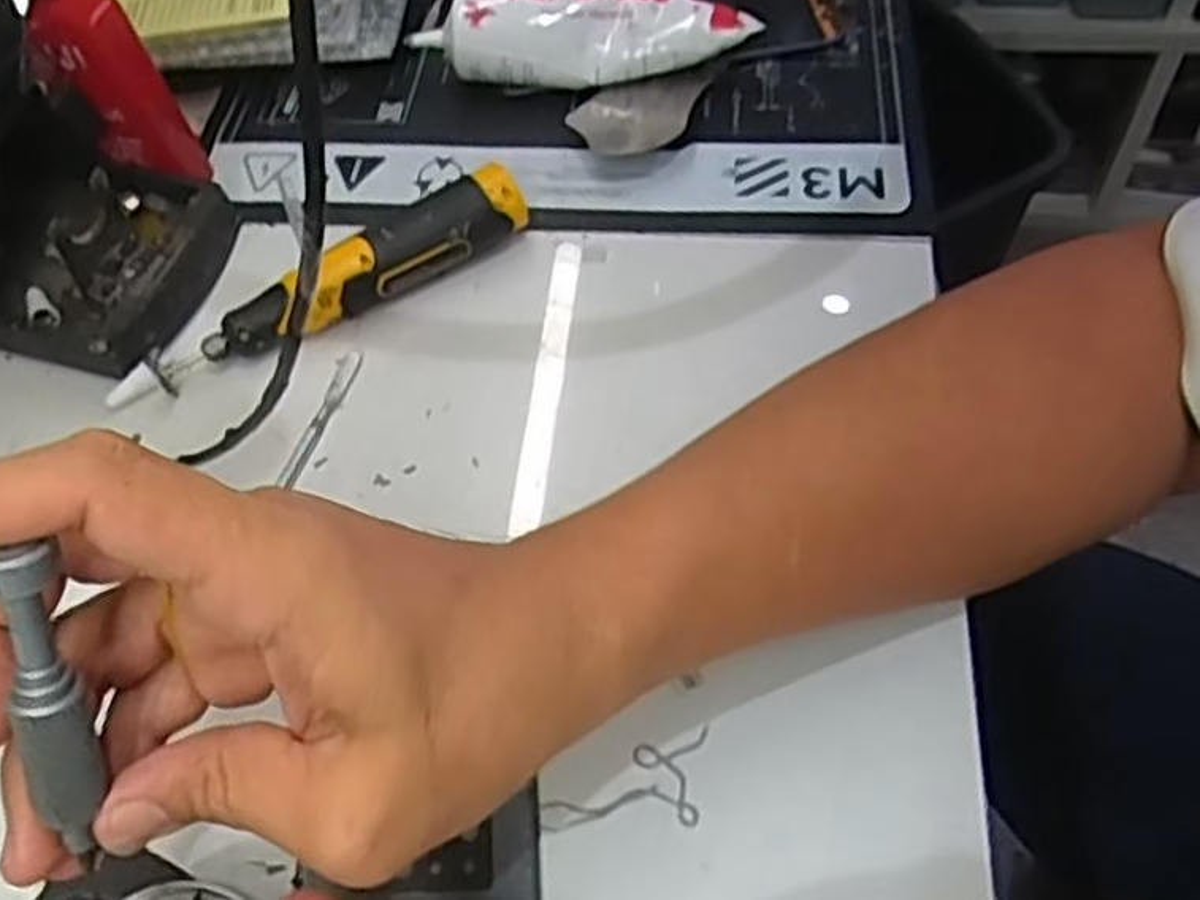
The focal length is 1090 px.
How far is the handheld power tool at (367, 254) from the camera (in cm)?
45.7
